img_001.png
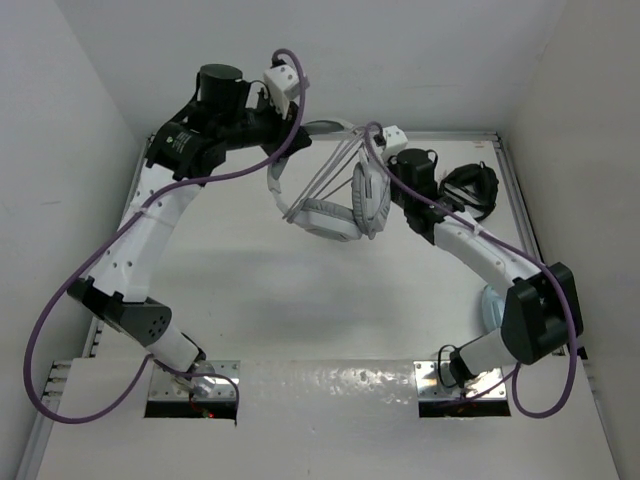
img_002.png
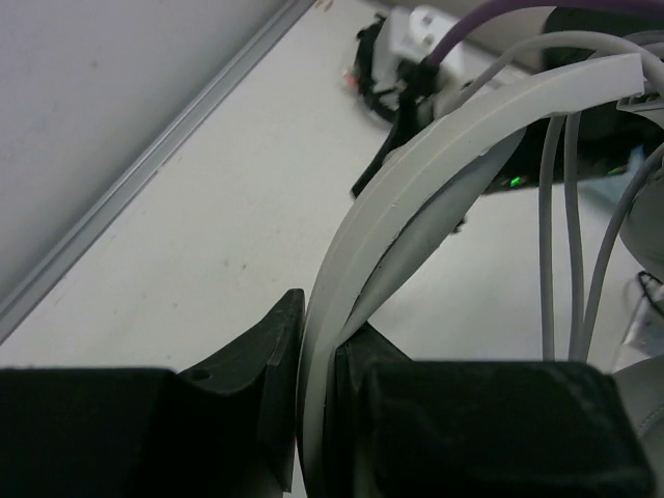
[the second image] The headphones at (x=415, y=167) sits 88 mm from the camera.
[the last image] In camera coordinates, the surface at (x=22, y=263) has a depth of 585 mm.
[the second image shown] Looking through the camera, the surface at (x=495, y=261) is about 579 mm away.
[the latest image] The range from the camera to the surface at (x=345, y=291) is 93 mm.
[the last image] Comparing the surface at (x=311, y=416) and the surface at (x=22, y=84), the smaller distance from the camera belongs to the surface at (x=311, y=416).
